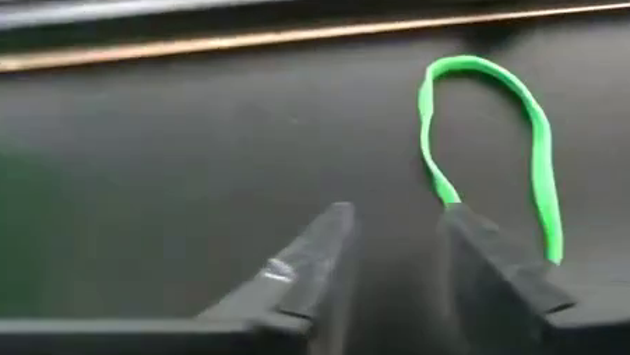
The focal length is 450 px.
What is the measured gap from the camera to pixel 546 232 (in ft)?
0.449

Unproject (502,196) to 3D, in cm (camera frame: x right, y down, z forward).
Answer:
(6.2, 0.6, 14.3)

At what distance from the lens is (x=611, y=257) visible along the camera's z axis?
135 mm

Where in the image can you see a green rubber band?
(493, 146)

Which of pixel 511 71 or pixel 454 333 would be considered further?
pixel 511 71

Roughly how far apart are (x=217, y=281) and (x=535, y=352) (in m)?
0.119

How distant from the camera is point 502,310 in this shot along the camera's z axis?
0.069m

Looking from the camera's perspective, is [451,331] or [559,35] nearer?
[451,331]

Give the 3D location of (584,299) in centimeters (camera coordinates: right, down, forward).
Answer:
(3.7, 1.7, 5.9)

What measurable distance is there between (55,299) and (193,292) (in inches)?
1.83

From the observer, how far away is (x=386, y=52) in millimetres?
167

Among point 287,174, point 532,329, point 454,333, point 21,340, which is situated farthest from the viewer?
point 287,174

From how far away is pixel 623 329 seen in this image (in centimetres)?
4.2

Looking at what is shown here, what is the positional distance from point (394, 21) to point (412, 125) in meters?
0.044

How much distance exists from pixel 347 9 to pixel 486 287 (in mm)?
131

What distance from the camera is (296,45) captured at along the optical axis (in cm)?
17.5

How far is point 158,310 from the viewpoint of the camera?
158mm

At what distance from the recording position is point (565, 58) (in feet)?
0.514
